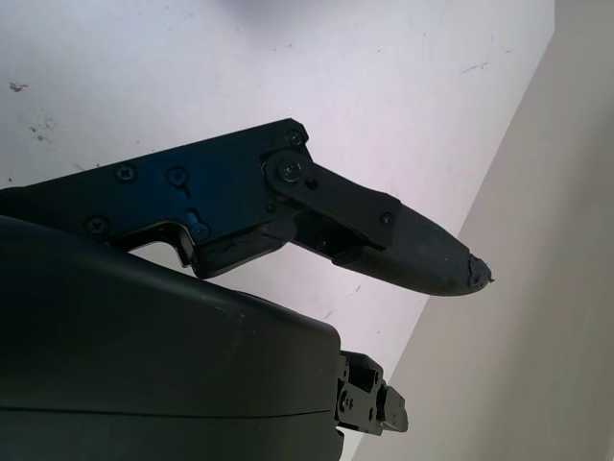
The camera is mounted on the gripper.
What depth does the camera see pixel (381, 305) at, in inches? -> 17.1 in
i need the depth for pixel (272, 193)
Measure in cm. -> 8.2 cm
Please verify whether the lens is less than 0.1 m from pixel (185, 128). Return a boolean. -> false
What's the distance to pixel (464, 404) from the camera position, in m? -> 0.480 m
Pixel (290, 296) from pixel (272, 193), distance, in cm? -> 24.5 cm
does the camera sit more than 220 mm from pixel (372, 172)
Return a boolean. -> true
